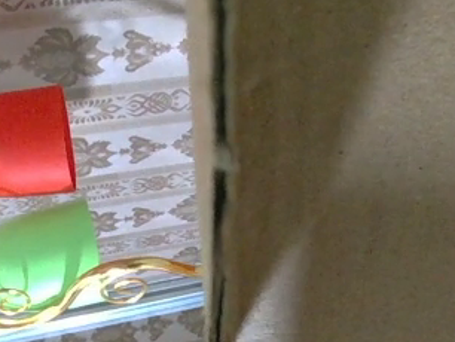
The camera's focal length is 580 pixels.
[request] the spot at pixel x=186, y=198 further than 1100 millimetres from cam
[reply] no
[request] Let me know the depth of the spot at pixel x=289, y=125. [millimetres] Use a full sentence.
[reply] Relative to the camera, the spot at pixel x=289, y=125 sits at a depth of 128 millimetres.
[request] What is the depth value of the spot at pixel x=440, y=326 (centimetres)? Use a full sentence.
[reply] In this image, the depth of the spot at pixel x=440, y=326 is roughly 15.4 centimetres.
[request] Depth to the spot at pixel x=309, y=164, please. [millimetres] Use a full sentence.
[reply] The range from the camera to the spot at pixel x=309, y=164 is 133 millimetres.
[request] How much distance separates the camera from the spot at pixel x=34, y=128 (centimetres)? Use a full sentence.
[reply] From where the picture was taken, the spot at pixel x=34, y=128 is about 40.6 centimetres away.
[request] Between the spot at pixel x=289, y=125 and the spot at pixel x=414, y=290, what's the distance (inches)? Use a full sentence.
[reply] The spot at pixel x=289, y=125 and the spot at pixel x=414, y=290 sit about 2.2 inches from each other.
